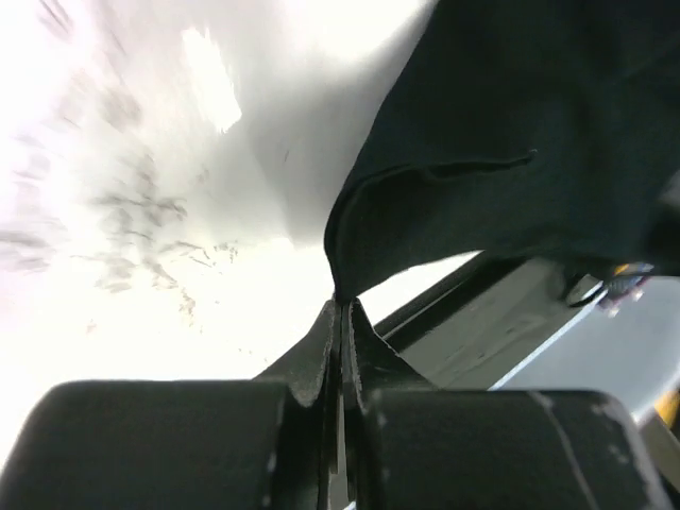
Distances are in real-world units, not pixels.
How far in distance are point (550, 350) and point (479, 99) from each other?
0.298 m

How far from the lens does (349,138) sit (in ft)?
0.663

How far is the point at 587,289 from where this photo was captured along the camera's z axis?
1.276 ft

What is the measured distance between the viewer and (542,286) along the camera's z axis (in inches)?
14.08

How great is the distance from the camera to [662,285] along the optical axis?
20.40 inches

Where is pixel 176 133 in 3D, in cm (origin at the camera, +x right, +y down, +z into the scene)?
(-6.5, -4.8, 16.0)

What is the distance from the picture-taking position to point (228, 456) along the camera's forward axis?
3.1cm

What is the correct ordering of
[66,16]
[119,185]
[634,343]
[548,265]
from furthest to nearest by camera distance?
1. [634,343]
2. [548,265]
3. [119,185]
4. [66,16]

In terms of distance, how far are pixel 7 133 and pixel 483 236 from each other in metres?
0.250

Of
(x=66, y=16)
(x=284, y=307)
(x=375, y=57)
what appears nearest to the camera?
(x=66, y=16)

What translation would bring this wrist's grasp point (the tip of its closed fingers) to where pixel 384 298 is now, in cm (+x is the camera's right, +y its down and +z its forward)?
(2.5, 0.7, 11.1)

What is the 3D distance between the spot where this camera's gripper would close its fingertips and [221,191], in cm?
7.6

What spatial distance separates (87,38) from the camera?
0.441ft

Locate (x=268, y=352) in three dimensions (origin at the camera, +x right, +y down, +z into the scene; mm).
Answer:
(-42, 52, 228)

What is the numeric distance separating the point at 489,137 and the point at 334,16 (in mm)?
110

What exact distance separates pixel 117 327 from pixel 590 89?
291 mm

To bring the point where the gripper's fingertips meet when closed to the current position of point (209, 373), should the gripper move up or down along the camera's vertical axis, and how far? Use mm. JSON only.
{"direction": "down", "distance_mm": 41}

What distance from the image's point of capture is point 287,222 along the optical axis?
20.2 centimetres

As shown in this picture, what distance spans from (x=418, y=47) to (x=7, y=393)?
9.19 inches

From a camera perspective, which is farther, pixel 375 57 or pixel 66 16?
pixel 375 57

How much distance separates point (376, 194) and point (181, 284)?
10.0 cm

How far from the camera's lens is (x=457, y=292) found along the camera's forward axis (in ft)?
0.998

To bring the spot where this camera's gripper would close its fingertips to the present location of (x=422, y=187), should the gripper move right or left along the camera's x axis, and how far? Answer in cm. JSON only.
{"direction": "right", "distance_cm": 4.3}

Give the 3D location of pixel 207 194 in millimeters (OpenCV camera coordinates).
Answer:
(-58, -26, 176)

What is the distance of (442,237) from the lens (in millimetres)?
255

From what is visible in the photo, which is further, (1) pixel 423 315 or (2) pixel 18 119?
(1) pixel 423 315

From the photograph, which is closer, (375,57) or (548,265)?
(375,57)
